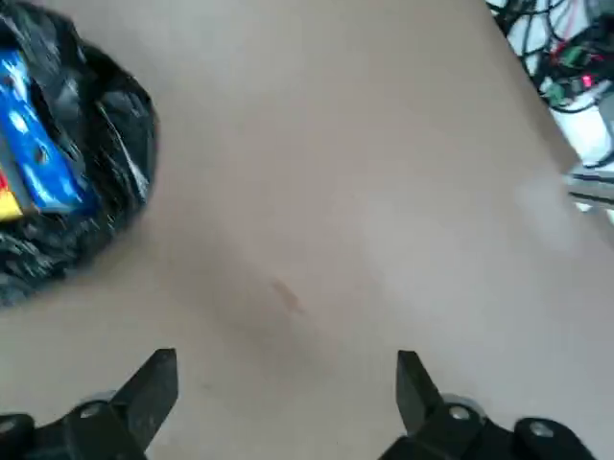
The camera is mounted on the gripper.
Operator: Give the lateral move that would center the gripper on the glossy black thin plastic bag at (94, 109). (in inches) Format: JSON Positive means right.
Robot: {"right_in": -9.9}
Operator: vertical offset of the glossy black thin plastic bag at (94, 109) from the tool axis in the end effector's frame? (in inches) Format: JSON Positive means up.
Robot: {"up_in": 6.4}
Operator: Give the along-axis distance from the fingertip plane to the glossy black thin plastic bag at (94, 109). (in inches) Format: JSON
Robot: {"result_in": 11.8}
